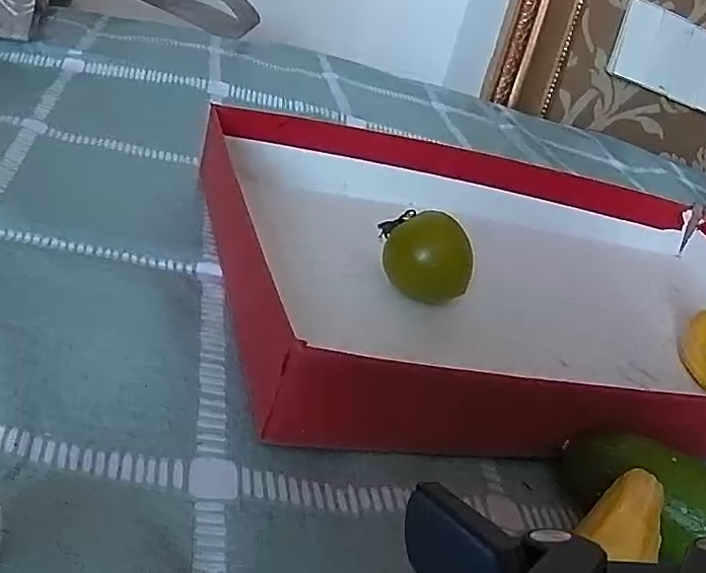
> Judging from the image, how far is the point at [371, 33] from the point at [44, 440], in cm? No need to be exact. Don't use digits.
seventy centimetres
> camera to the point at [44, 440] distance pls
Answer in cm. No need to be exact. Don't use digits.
eighteen centimetres
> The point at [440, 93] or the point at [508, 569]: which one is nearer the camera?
the point at [508, 569]
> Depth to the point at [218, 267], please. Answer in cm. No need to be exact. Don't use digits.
twenty-eight centimetres
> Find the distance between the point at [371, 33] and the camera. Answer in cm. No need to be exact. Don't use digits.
eighty centimetres
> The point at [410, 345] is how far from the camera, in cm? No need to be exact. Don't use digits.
twenty-eight centimetres
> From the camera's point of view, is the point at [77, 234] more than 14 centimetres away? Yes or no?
yes
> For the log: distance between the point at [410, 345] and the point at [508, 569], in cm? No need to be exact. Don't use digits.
seventeen centimetres
